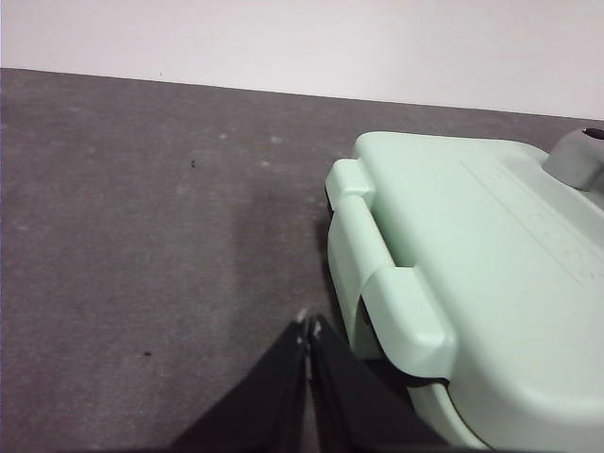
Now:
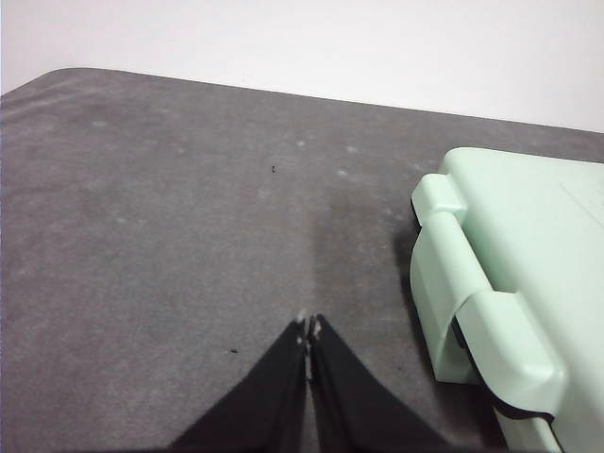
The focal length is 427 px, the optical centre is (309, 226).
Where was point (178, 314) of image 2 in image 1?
[87, 322]
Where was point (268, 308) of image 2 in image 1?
[186, 306]
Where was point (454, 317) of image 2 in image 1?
[360, 296]
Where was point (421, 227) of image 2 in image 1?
[333, 212]
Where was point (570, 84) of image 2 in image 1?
[481, 67]
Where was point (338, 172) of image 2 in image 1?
[261, 163]
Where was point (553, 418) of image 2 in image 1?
[448, 382]
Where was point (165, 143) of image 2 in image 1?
[74, 144]
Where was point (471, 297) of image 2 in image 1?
[373, 275]
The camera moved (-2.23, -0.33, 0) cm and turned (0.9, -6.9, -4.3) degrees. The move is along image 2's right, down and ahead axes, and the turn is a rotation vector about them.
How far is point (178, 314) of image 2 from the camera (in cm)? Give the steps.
Same point in image 1: (87, 322)
Lens distortion: small
With the camera's turn undone = (87, 322) rotated by (-0.9, 6.9, 4.3) degrees = (142, 310)
Shift in x = 142 − 178 = -36 px
Pixels from centre = 142 − 309 = -167 px
Depth = (focal length × move right − pixels from centre × move ahead) / shift = (427 × (-2.23) − (-167) × 0) / (-36) = (-952.21 − 0) / (-36) = -952.21 / (-36) = 26.5 cm
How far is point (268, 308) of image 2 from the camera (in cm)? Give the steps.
Same point in image 1: (186, 306)
Lens distortion: small
With the camera's turn undone = (186, 306) rotated by (-0.9, 6.9, 4.3) degrees = (234, 303)
Shift in x = 234 − 268 = -34 px
Pixels from centre = 234 − 309 = -75 px
Depth = (focal length × move right − pixels from centre × move ahead) / shift = (427 × (-2.23) − (-75) × 0) / (-34) = (-952.21 − 0) / (-34) = -952.21 / (-34) = 28.0 cm
